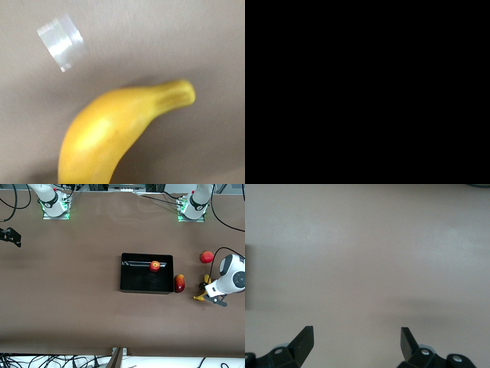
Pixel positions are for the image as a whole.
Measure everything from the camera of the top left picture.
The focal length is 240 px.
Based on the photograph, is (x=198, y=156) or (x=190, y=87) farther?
(x=198, y=156)

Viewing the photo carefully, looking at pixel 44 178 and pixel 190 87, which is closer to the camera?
pixel 190 87

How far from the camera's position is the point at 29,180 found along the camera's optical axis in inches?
6.70

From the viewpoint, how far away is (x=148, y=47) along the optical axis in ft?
0.526

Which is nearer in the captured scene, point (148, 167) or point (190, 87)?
point (190, 87)

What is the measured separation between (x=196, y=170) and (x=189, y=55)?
0.274ft

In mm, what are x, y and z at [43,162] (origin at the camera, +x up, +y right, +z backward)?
(-52, -59, -169)

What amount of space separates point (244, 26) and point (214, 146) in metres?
0.084

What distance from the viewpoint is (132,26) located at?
0.517 ft

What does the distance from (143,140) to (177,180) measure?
4.1 centimetres

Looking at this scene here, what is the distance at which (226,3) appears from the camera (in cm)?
15.9

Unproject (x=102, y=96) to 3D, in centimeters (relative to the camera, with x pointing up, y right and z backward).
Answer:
(-0.3, -1.2, -14.8)

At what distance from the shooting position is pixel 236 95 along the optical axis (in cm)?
16.8

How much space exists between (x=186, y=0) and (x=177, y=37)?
0.022m

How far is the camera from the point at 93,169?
0.133 meters

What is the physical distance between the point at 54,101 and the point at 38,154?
4.3 centimetres

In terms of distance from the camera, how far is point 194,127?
0.170 meters

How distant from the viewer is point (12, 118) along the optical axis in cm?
16.3

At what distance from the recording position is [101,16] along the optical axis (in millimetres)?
156

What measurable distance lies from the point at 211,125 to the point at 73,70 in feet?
0.341

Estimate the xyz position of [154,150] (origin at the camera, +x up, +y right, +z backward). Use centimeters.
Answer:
(-4.3, 2.3, -17.1)
